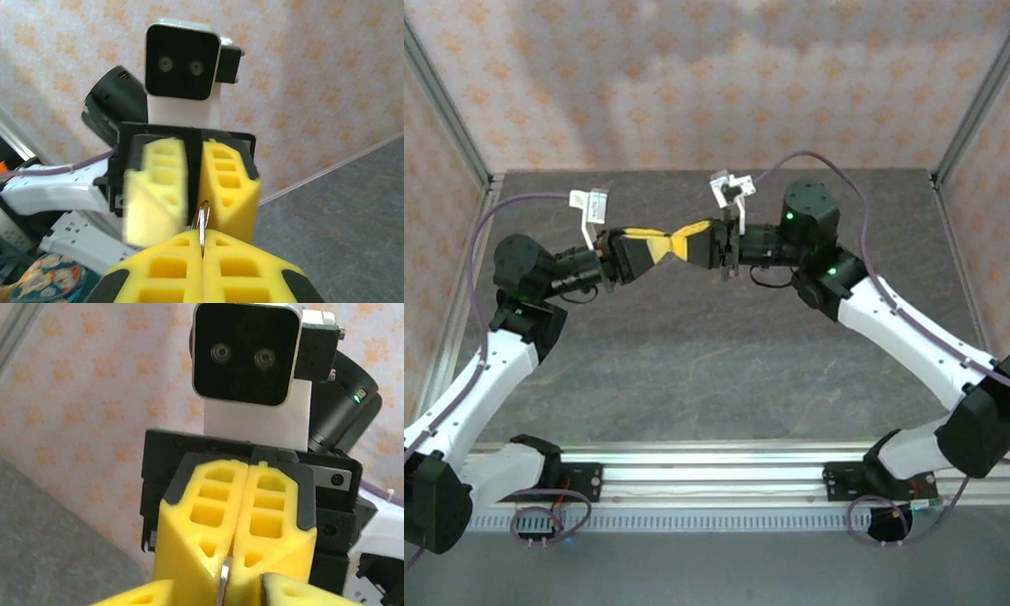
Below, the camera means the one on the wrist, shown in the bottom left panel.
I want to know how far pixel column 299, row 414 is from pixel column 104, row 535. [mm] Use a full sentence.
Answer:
Measured point to point, pixel column 299, row 414 and pixel column 104, row 535 are 762 millimetres apart.
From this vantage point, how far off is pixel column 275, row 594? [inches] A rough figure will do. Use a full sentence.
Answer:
Pixel column 275, row 594 is at a depth of 3 inches.
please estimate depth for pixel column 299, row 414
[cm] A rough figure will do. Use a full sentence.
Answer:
Pixel column 299, row 414 is at a depth of 17 centimetres.
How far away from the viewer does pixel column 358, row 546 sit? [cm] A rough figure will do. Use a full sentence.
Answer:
Pixel column 358, row 546 lies at roughly 33 centimetres from the camera.
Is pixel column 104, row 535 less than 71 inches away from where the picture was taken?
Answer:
yes
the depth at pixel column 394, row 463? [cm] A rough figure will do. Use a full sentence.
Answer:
Along the camera's viewing axis, pixel column 394, row 463 is 73 centimetres out.
